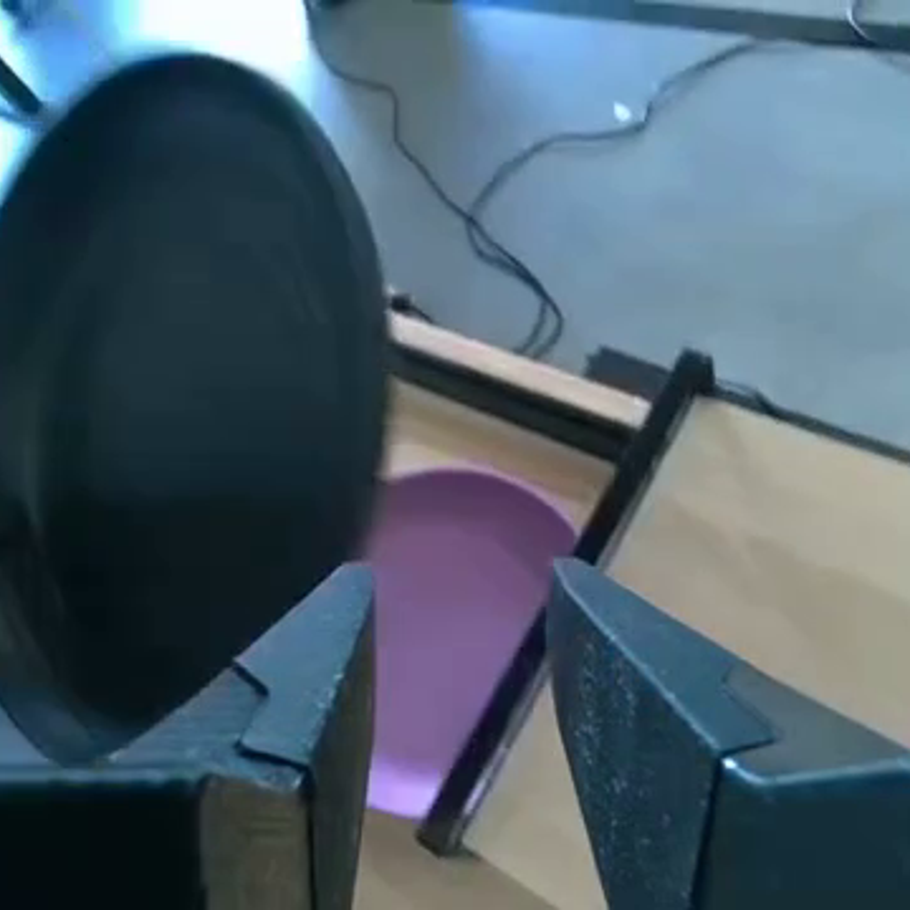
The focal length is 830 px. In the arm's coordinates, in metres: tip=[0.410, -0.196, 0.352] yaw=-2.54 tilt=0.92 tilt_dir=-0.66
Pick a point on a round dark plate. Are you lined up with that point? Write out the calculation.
Round dark plate: at (173, 357)
Going straight down, the gripper lands at: (650, 787)
Offset right in the picture ≈ -0.108 m
Offset up in the picture ≈ 0.109 m
Picture right, in the arm's axes = (cos(yaw), sin(yaw)) = (cos(-2.54), sin(-2.54)) = (-0.824, -0.566)
Picture up, in the arm's axes = (-sin(yaw), cos(yaw)) = (0.566, -0.824)
Move = offset right × picture right + offset up × picture up = -0.108 × (-0.824, -0.566) + 0.109 × (0.566, -0.824) = (0.151, -0.029) m
Goal = tip + move = (0.410, -0.196) + (0.151, -0.029) = (0.561, -0.225) m
Distance to move = √(0.151² + (-0.029)²) = 0.154 m
Lined up (within 0.02 m)? 0.154 ≥ 0.02, so no
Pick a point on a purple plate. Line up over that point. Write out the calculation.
Purple plate: at (468, 534)
Going straight down, the gripper lands at: (650, 787)
Offset right in the picture ≈ -0.099 m
Offset up in the picture ≈ 0.164 m
Picture right, in the arm's axes = (cos(yaw), sin(yaw)) = (cos(-2.54), sin(-2.54)) = (-0.824, -0.566)
Picture up, in the arm's axes = (-sin(yaw), cos(yaw)) = (0.566, -0.824)
Move = offset right × picture right + offset up × picture up = -0.099 × (-0.824, -0.566) + 0.164 × (0.566, -0.824) = (0.174, -0.079) m
Goal = tip + move = (0.410, -0.196) + (0.174, -0.079) = (0.584, -0.275) m
Distance to move = √(0.174² + (-0.079)²) = 0.191 m
Lined up already (within 0.02 m)? 0.191 ≥ 0.02, so no
